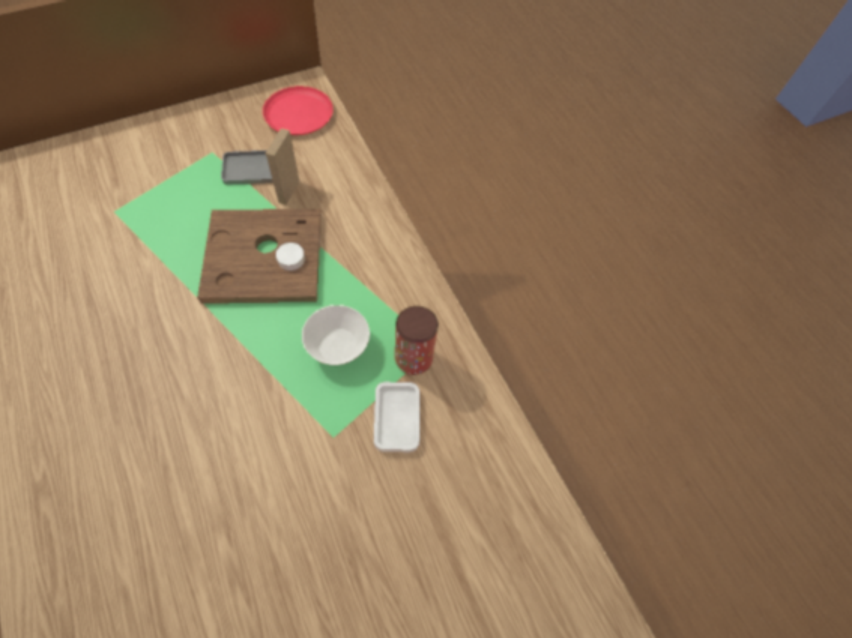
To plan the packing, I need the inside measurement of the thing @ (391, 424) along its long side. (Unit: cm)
10.2cm.
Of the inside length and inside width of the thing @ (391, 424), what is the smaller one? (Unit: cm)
5.9cm.
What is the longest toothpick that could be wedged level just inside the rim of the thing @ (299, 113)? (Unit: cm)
14.8cm.
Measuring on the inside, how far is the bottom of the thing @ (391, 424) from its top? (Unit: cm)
1.0cm.
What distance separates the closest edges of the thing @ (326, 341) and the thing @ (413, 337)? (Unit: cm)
4.5cm.
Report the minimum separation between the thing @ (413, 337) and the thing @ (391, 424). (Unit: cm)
2.0cm.
